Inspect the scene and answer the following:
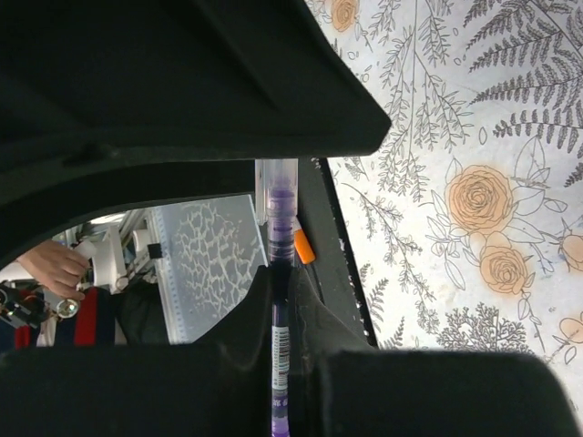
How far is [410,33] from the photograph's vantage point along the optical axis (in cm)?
25.1

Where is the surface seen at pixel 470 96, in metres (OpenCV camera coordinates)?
(0.101, -0.069, 0.223)

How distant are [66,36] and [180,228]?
0.591 metres

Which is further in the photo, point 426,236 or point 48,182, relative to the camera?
point 426,236

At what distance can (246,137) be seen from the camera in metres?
0.089

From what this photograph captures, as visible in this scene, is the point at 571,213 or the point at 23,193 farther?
the point at 571,213

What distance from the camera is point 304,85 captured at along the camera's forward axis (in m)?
0.099

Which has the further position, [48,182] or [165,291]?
[165,291]

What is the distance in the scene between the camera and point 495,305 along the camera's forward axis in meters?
0.224

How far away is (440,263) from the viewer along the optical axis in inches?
9.86

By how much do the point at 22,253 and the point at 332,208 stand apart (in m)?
0.241

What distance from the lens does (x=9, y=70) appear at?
6.4cm

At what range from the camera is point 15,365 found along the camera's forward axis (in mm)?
33

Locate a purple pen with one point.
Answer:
[278, 346]

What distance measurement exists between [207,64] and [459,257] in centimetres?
20.2

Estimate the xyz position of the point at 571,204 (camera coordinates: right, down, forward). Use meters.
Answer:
(0.133, -0.007, 0.188)

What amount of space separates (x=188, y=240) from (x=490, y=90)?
503 millimetres

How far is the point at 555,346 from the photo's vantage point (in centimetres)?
20.0
